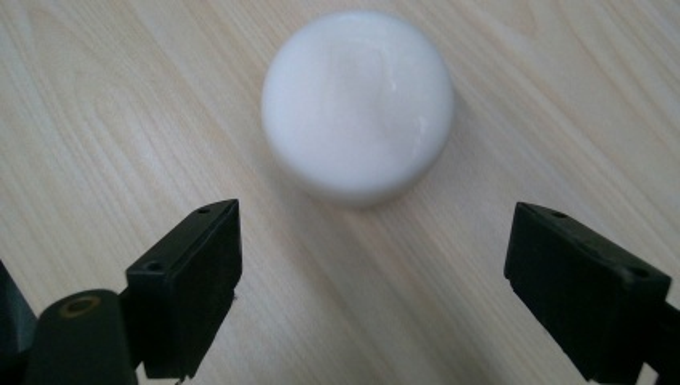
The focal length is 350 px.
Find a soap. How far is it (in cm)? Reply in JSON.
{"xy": [358, 100], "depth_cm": 10.7}
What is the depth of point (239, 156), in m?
0.147
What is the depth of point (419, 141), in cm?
10.8
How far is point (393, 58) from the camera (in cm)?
10.8
